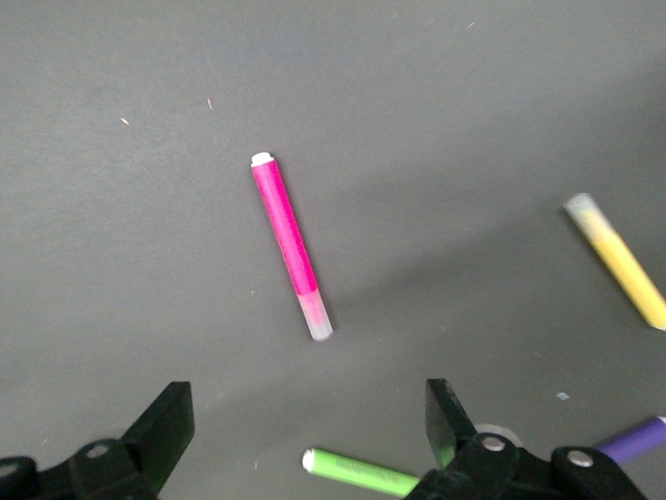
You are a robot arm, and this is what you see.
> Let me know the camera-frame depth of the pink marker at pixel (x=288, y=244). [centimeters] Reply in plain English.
It's 27.3 cm away.
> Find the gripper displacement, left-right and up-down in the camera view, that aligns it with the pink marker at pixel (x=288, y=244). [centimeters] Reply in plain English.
Shift 2.2 cm left and 5.9 cm up.
